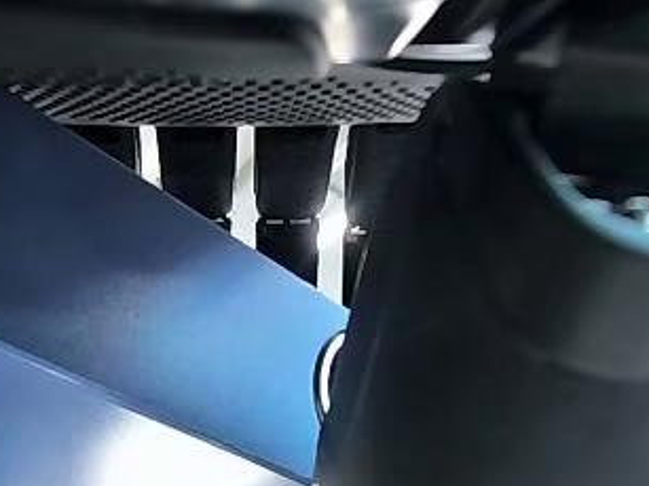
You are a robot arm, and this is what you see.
Between the spot at [237, 110] and the spot at [201, 195], the one that lies farther from the camera is the spot at [201, 195].
The range from the camera to the spot at [197, 381] is 9.5 centimetres.
The spot at [368, 87] is at a depth of 8.2 centimetres.
